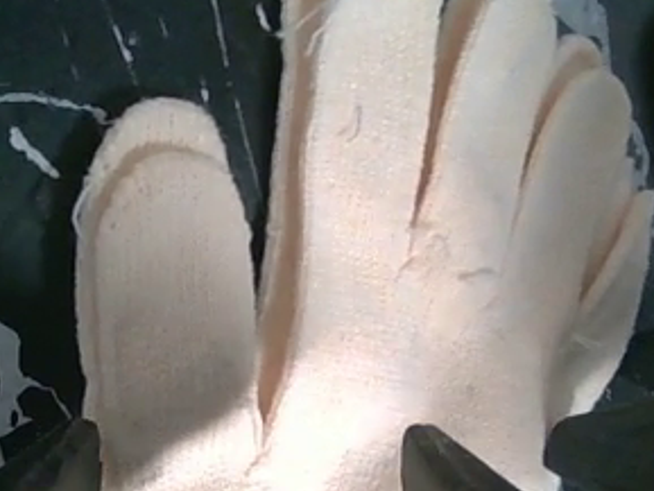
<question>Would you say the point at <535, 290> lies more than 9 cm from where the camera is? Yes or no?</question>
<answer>yes</answer>
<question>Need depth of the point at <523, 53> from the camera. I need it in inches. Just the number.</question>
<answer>7.8</answer>
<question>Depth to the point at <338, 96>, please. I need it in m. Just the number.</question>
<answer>0.169</answer>
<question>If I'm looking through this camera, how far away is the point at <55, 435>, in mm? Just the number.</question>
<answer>132</answer>
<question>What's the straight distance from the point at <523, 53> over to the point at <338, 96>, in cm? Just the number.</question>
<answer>5.1</answer>
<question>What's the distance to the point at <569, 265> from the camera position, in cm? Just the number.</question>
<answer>21.8</answer>
